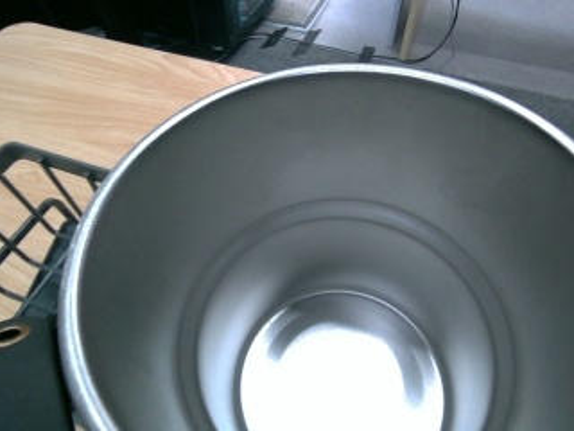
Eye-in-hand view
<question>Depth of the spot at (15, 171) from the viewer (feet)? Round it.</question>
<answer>The spot at (15, 171) is at a depth of 1 foot.</answer>
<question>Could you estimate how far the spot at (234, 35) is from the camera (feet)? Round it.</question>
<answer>The camera sees the spot at (234, 35) at a depth of 5 feet.</answer>
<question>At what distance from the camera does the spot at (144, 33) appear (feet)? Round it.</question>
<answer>The camera sees the spot at (144, 33) at a depth of 5 feet.</answer>
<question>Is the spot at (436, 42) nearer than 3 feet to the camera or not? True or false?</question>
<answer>False.</answer>
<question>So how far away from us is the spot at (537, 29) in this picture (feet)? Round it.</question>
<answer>The spot at (537, 29) is at a depth of 5 feet.</answer>
